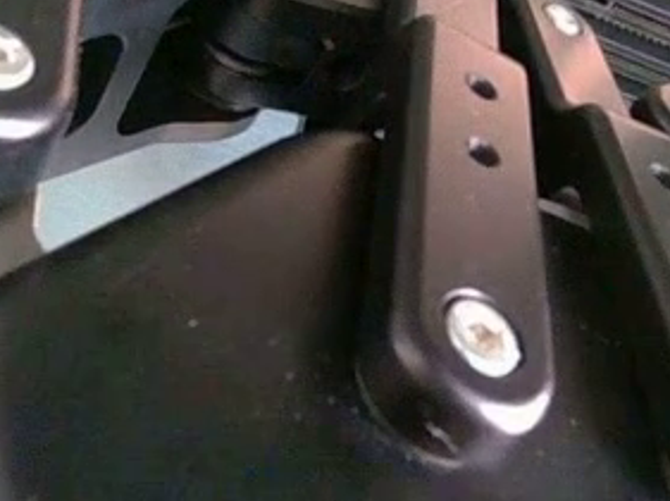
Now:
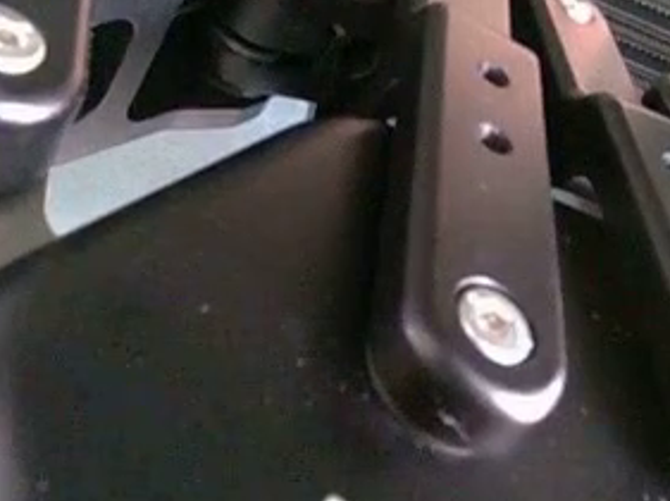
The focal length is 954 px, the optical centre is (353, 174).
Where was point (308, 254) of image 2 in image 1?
moved
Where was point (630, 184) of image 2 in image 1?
moved
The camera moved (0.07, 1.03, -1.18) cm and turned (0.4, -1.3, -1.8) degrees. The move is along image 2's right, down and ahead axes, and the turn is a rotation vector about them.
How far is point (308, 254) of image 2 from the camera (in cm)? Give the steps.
In image 1: it moved, so can't triangulate
Estimated depth ≈ 6.8 cm
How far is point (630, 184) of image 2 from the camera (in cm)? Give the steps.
In image 1: it moved, so can't triangulate
Estimated depth ≈ 8.5 cm
